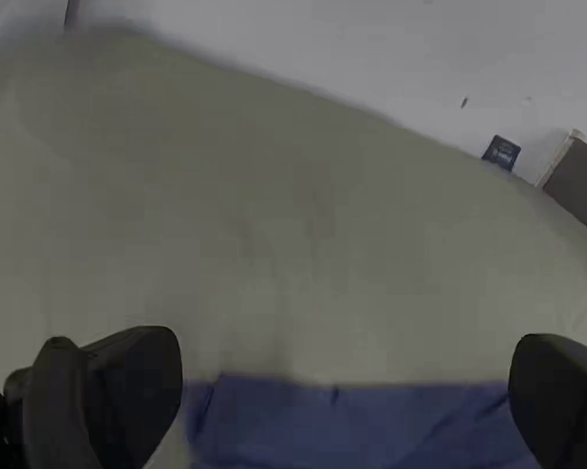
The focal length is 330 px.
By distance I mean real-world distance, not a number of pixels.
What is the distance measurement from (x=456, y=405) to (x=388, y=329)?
120mm

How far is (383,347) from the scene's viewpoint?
1.136ft

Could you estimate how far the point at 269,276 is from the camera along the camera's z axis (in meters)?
0.370

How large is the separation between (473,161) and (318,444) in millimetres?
1200

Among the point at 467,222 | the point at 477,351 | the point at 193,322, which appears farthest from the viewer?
the point at 467,222

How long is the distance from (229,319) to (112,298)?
11.2 cm

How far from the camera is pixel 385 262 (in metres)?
0.459

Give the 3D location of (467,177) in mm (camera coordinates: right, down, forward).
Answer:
(544, -169, 925)

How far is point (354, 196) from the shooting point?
1.868 ft

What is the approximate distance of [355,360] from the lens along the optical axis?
324mm

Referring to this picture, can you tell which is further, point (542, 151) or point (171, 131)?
point (542, 151)

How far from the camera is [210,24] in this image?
3.191 ft

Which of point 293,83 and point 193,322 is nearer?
point 193,322

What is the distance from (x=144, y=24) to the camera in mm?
967

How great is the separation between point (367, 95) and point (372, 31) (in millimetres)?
243

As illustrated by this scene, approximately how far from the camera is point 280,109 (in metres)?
0.780

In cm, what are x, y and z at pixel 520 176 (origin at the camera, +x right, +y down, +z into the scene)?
(107.6, -25.3, 130.0)

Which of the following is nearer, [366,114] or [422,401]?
[422,401]

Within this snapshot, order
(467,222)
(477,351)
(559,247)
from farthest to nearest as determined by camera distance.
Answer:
(559,247) > (467,222) > (477,351)

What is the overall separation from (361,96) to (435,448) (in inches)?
44.31

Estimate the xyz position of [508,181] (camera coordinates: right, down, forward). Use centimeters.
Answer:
(83.2, -18.6, 108.7)

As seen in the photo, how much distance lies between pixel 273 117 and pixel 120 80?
355 mm

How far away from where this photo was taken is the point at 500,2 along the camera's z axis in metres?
0.831
